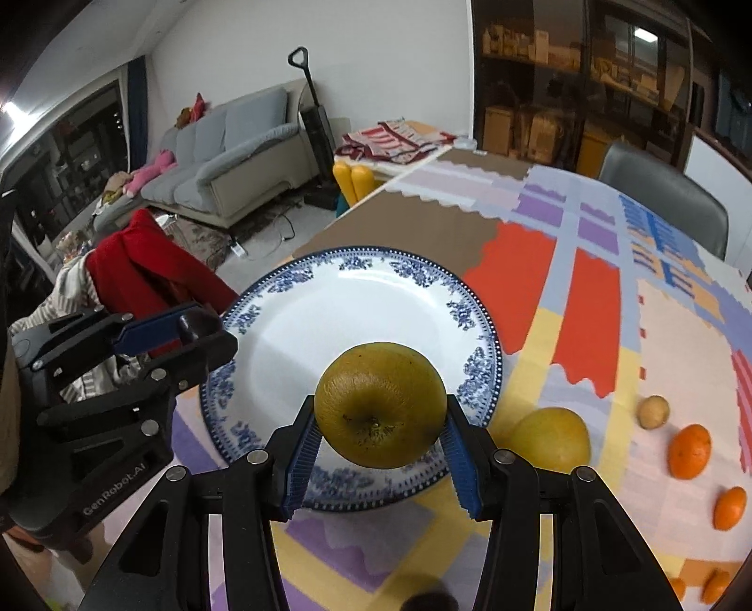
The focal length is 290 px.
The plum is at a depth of 12.7 cm.
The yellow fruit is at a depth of 11.2 cm.
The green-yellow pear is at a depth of 9.0 cm.
